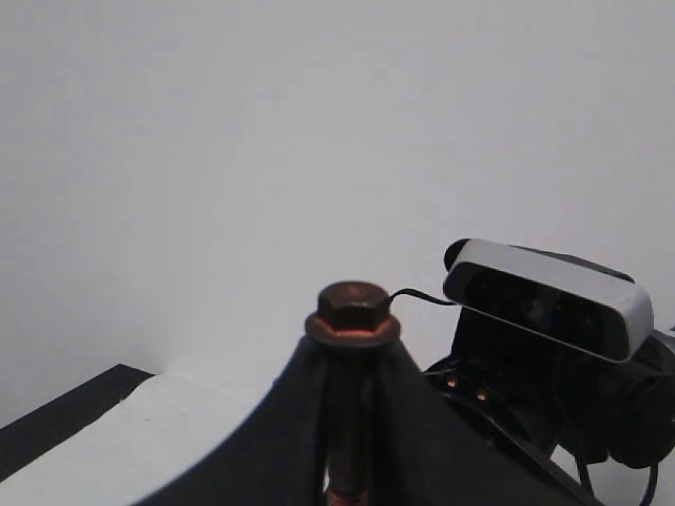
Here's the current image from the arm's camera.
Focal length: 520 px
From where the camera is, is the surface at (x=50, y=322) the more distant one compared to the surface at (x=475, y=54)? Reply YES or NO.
YES.
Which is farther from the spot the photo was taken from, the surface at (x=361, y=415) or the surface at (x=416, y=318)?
The surface at (x=416, y=318).
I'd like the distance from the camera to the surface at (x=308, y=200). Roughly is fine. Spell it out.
Sixty-six centimetres.
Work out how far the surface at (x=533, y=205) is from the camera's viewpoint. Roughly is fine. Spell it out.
Fifty-eight centimetres.
